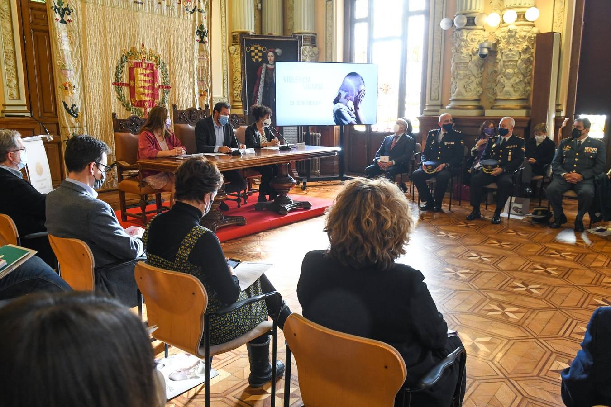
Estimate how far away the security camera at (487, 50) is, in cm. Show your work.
Opposite edges: (478, 49), (496, 49)
Physical span ≈ 24.2 cm
Span in pixels = 496 − 478 = 18 px
Focal length ≈ 480 px
Distance = focal length × physical span ÷ span in pixels = 480 × 24.2 ÷ 18 = 645.3 cm
